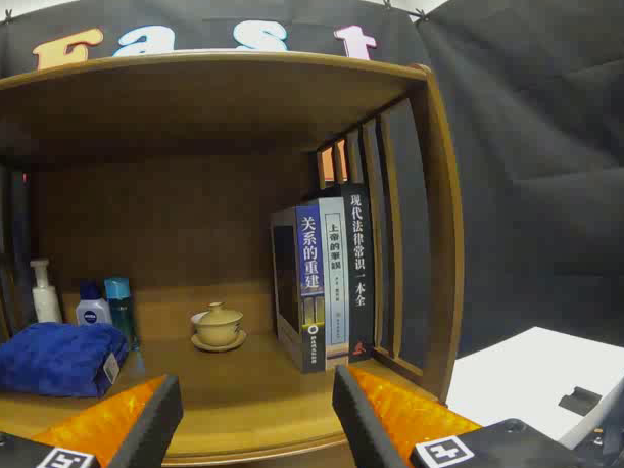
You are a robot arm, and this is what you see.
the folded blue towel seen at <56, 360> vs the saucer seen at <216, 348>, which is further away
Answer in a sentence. Of the folded blue towel seen at <56, 360> and the saucer seen at <216, 348>, the more distant from the viewpoint is the saucer.
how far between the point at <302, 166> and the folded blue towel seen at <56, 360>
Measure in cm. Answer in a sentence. A string stretched from the point at <302, 166> to the folded blue towel seen at <56, 360> would measure 55.8 cm.
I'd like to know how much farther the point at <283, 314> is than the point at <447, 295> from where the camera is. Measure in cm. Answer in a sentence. The front-to-back separation from the point at <447, 295> back to the point at <283, 314> is 19.8 cm.
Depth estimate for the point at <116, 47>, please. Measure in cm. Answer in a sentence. Relative to the camera, the point at <116, 47> sits at a depth of 81.0 cm.
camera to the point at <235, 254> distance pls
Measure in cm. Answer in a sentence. From the viewpoint of this photo, the point at <235, 254> is 58.8 cm away.
